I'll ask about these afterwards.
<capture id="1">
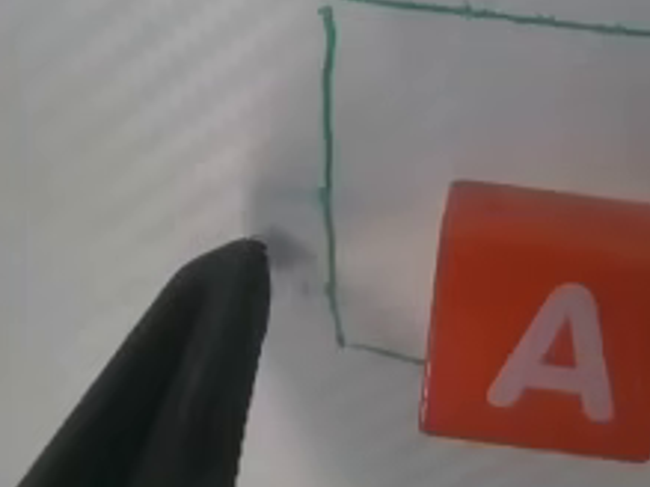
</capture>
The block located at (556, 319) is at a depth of 0.110 m.
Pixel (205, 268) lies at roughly 0.115 m from the camera.
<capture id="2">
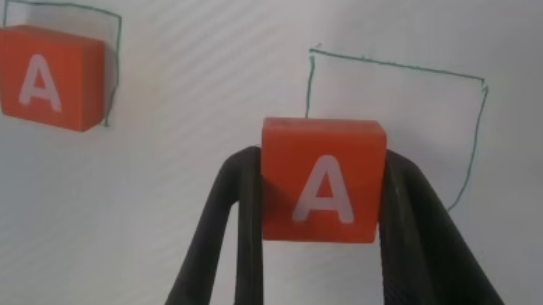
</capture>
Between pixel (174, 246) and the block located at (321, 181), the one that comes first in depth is the block located at (321, 181).
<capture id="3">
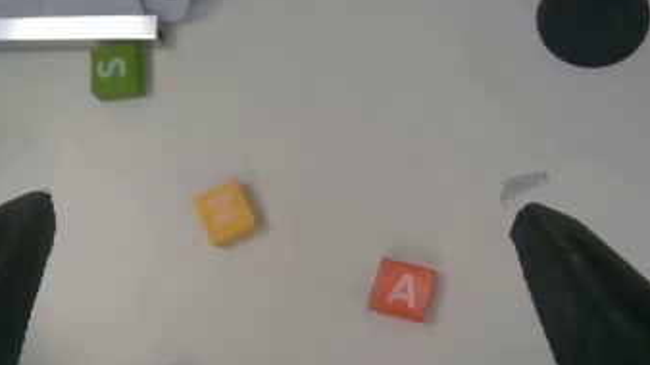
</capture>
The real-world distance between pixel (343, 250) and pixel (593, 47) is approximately 0.181 m.
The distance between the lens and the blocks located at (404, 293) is 0.345 m.
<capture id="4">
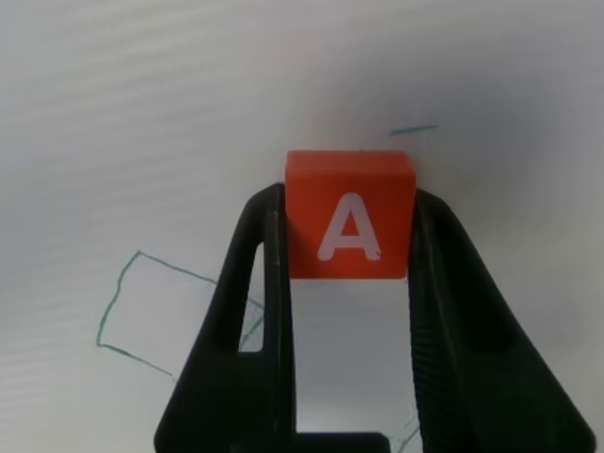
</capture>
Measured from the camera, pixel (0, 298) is 0.135 m away.
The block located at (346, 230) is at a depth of 0.110 m.
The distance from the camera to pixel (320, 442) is 0.062 m.
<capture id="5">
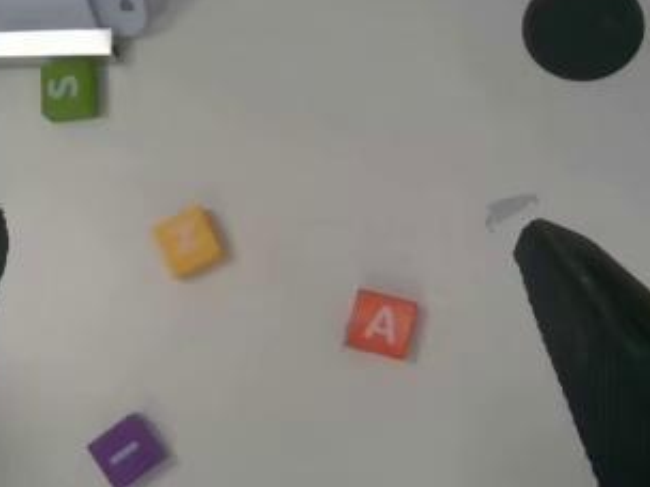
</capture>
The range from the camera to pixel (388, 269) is 0.375 m.
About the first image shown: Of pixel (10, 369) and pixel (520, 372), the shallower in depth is pixel (520, 372).
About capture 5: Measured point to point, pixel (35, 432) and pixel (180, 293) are 0.113 m apart.
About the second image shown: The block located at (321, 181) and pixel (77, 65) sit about 0.090 m from each other.
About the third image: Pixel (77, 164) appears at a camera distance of 0.382 m.
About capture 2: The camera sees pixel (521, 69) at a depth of 0.141 m.
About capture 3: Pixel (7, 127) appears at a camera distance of 0.389 m.
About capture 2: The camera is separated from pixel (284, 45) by 0.151 m.
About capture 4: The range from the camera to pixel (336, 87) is 0.103 m.
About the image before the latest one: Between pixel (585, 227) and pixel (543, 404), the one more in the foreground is pixel (543, 404).
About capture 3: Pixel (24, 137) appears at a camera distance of 0.387 m.
